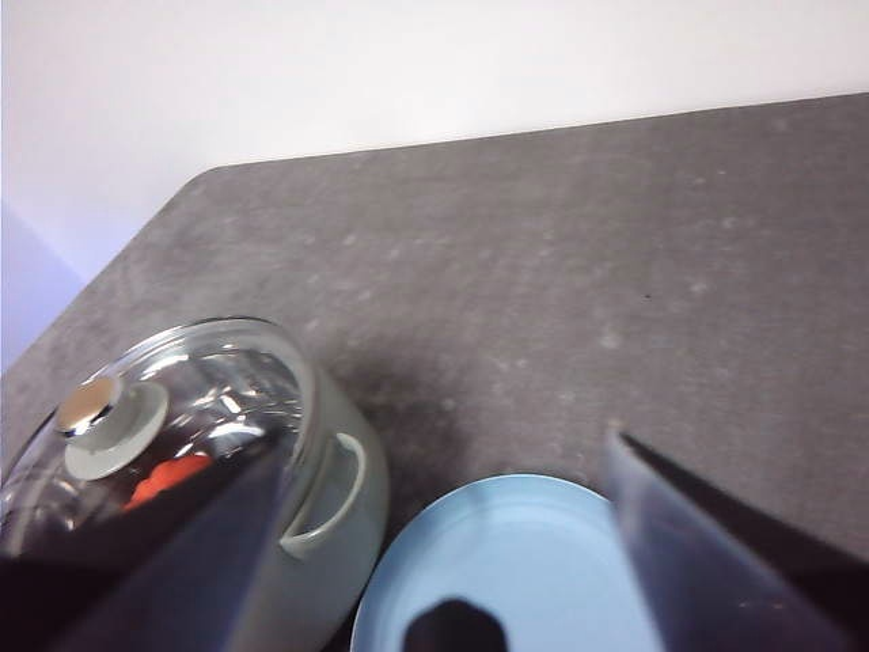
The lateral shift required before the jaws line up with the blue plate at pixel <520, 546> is 5.1 cm to the right.
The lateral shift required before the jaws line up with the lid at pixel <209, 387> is 18.7 cm to the left.
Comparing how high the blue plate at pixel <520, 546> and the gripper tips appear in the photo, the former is lower.
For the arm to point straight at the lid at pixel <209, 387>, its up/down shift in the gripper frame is 15.2 cm down.
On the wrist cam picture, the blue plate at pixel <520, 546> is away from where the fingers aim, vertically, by 21.6 cm down.
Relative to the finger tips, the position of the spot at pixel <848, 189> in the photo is higher.
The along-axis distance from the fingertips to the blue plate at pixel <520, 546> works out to 21.5 cm.
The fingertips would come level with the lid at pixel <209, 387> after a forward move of 32.3 cm.
